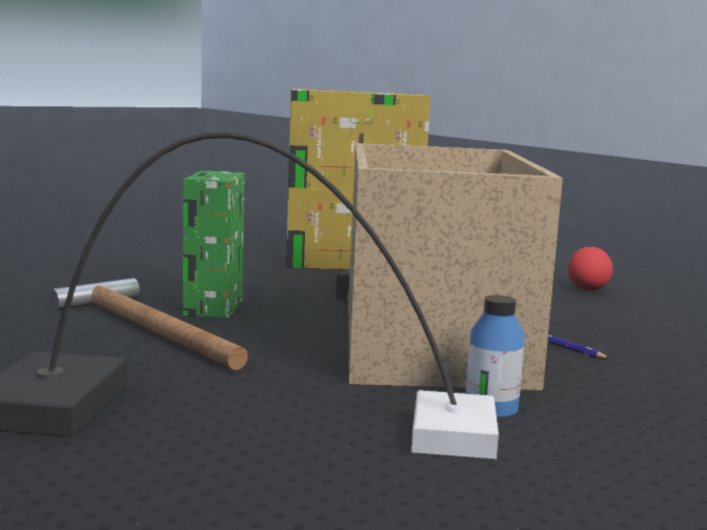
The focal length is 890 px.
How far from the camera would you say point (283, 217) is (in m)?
1.888

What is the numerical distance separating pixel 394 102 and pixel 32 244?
0.653m

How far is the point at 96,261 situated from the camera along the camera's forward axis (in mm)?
1406

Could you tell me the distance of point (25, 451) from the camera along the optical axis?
0.726 m

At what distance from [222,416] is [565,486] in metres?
0.310

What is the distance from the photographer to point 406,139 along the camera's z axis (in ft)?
4.548

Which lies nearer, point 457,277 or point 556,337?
point 457,277

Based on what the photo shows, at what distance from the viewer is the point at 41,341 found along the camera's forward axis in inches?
39.59

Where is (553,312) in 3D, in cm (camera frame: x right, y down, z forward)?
(27.6, 6.6, 121.5)

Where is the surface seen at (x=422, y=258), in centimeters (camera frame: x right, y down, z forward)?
(6.9, -0.7, 88.1)

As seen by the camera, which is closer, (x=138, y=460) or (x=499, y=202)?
(x=138, y=460)

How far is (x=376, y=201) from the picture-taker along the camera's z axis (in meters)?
0.869

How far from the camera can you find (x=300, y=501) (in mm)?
660

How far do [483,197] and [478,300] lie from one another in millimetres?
104

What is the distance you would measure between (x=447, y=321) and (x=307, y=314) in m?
0.301

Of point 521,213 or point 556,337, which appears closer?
point 521,213

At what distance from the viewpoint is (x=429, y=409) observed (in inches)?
30.67
